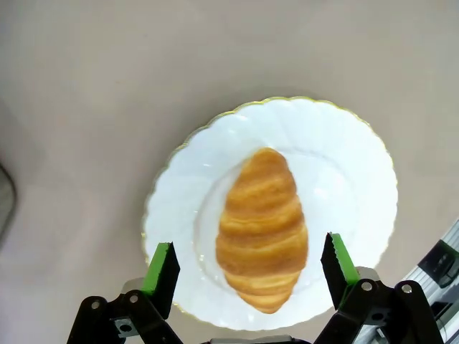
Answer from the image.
The physical width of the golden-brown croissant comes out to 65 mm.
Of the round white plate and the golden-brown croissant, the lower depth value goes to the golden-brown croissant.
